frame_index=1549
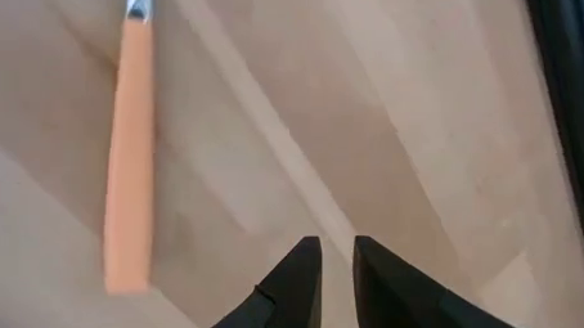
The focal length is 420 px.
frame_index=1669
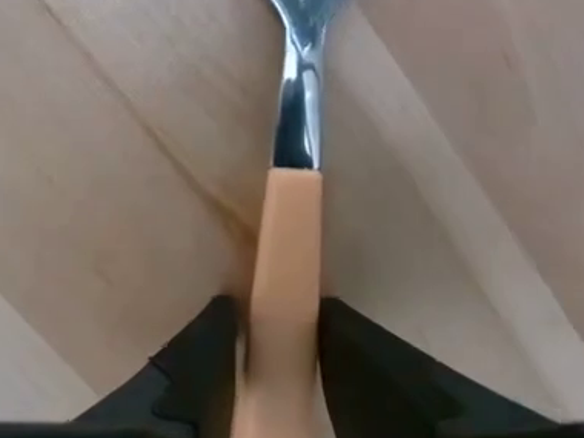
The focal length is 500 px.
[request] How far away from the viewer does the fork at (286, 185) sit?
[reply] 9.3 cm.
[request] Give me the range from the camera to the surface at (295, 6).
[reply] 8.4 cm.
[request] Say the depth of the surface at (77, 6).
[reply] 7.8 cm.
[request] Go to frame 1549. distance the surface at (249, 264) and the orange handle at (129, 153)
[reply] 8.5 cm.
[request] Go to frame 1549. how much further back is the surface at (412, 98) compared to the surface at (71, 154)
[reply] 5.4 cm.
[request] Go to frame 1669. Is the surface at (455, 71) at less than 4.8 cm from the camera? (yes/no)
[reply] No.
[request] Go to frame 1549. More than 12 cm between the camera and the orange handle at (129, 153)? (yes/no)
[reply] Yes.
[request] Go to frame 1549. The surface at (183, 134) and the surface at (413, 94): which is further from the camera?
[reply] The surface at (413, 94).
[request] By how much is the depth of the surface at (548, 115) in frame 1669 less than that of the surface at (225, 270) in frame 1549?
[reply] 11.7 cm.
